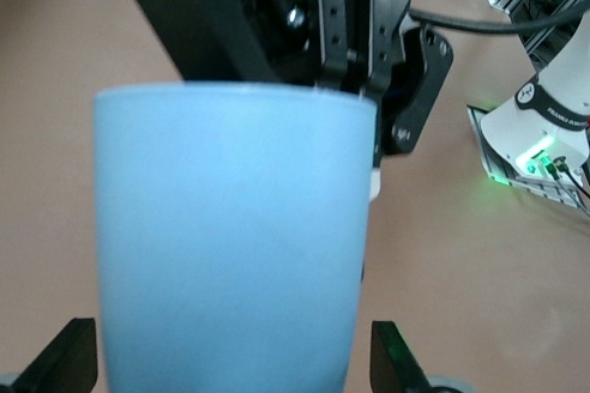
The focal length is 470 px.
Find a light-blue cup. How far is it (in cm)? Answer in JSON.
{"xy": [233, 185], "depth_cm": 11.9}
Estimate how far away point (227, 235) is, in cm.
11.9
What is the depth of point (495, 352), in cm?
59.1
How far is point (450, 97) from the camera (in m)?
0.954
